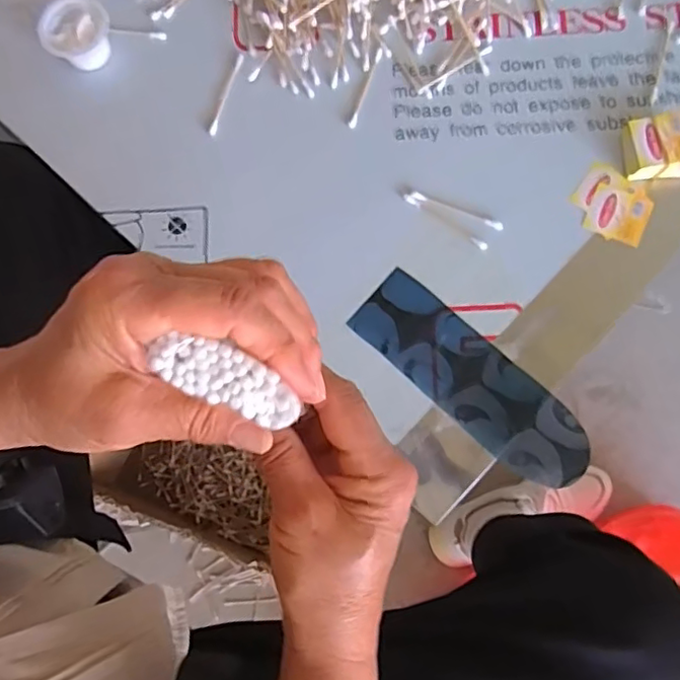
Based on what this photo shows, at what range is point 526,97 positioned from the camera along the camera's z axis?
493 mm

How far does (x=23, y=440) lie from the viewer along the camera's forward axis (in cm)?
24.1

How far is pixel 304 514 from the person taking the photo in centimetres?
24.6

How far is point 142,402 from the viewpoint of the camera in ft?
0.719

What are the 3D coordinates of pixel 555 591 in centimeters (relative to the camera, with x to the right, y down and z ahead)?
(14.1, 16.5, 38.6)

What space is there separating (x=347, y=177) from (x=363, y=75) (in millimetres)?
84

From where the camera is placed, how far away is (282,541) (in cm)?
24.6

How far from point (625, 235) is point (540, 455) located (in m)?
0.177

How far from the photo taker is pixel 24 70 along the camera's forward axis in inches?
20.55

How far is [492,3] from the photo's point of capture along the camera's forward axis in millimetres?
504

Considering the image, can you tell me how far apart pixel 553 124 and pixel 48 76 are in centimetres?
41.2

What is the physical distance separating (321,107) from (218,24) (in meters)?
0.109

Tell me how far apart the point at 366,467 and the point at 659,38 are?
1.483ft

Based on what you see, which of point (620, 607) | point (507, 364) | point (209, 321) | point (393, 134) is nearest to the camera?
point (209, 321)

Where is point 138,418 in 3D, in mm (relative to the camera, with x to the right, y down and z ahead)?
(-73, 29, 219)

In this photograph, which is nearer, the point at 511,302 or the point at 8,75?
the point at 511,302

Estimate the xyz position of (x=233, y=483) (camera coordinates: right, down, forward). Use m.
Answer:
(-0.142, 0.193, 0.798)

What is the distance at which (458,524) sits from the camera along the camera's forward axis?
0.762 meters

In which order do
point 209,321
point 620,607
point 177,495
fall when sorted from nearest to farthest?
1. point 209,321
2. point 620,607
3. point 177,495

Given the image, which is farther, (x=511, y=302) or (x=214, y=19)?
(x=214, y=19)

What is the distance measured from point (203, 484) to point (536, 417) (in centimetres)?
51.1

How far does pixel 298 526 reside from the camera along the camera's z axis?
0.245 m

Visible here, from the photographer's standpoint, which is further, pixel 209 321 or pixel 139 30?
pixel 139 30
